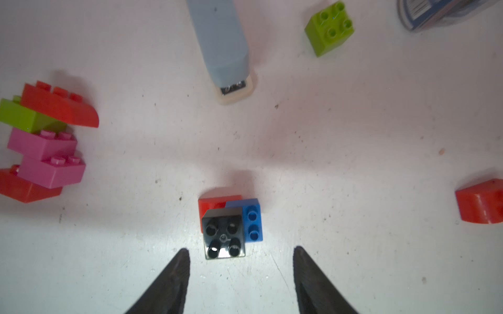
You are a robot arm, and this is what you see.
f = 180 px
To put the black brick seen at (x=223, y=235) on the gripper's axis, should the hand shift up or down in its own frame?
down
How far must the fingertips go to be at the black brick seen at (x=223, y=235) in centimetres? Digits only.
4.7
